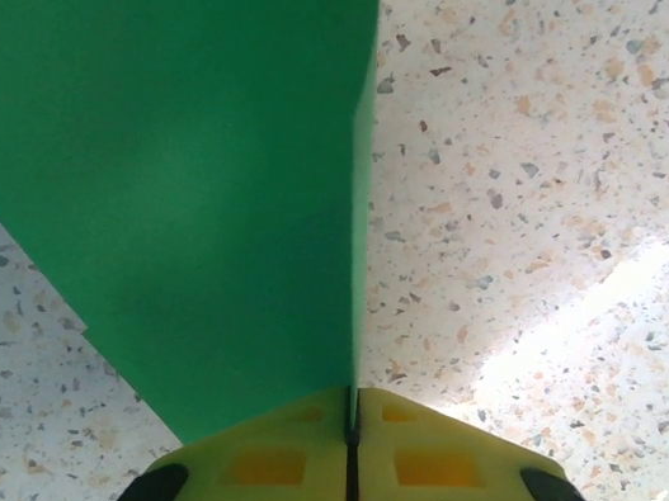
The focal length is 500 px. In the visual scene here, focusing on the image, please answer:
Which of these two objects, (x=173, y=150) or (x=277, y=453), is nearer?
(x=277, y=453)

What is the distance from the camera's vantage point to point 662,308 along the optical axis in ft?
0.360

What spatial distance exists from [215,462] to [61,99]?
8.5 cm

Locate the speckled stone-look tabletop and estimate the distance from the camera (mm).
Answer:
(550,183), 106 mm

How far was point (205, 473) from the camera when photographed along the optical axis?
6.3 cm

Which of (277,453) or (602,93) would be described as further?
(602,93)

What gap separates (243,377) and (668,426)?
10.0cm

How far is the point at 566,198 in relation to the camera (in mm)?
107

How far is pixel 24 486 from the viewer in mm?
126

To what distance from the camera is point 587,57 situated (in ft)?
0.333

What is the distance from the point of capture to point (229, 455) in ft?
0.222

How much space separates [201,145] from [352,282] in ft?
0.147

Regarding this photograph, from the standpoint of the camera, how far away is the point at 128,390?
0.120 meters

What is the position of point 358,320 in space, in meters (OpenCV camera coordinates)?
(0.006, 0.016, 0.114)

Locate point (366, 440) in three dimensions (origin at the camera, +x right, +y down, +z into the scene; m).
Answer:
(0.005, 0.027, 0.071)

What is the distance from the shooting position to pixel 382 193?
10.9 centimetres

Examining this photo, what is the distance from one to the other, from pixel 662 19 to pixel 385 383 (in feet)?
0.325

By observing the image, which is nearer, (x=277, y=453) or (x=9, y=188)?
(x=277, y=453)
